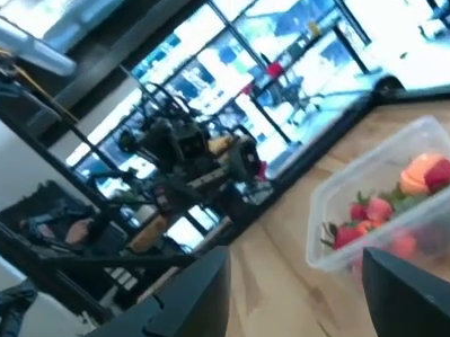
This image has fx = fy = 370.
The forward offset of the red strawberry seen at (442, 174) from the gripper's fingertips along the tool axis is 25 centimeters.
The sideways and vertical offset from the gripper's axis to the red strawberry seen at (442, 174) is 16 centimeters to the right and 5 centimeters down.
